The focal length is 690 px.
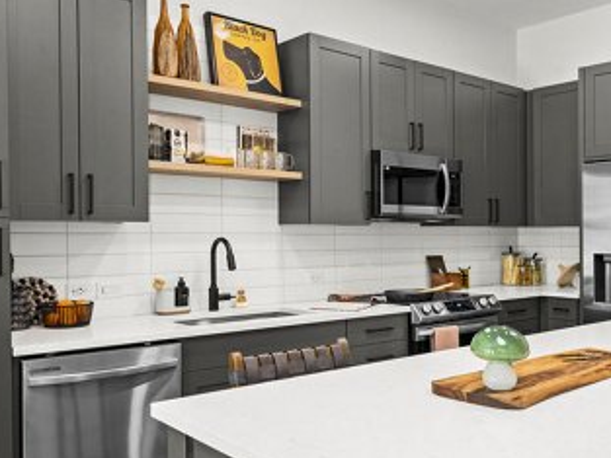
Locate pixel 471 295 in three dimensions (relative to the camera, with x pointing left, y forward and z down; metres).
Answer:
(-1.06, 4.30, 0.42)

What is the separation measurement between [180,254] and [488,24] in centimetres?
324

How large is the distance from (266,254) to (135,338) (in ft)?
4.39

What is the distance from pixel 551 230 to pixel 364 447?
4.39 meters

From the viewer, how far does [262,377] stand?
2.06m

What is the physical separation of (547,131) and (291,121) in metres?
2.14

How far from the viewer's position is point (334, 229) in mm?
4373

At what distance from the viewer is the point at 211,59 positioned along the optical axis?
3726 mm

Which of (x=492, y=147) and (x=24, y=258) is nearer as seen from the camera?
(x=24, y=258)

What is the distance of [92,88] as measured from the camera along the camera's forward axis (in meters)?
3.07

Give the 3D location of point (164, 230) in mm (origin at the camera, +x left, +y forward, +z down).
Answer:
(715, 3628, 9)

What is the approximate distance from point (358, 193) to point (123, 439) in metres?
1.94

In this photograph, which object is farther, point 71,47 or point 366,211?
point 366,211

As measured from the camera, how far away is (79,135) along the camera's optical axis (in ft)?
9.95

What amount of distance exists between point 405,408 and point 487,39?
443 cm

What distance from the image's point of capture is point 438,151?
4500 millimetres

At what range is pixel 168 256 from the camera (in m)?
3.63

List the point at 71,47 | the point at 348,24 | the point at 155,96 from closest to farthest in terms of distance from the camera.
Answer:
the point at 71,47 → the point at 155,96 → the point at 348,24

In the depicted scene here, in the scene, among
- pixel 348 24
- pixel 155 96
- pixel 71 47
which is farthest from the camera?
pixel 348 24

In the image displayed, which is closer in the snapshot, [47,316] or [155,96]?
[47,316]

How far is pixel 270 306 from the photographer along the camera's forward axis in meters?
3.96

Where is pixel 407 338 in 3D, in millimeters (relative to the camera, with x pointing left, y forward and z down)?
(-572, 3820, 611)

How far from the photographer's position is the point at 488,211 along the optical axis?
4.85 meters
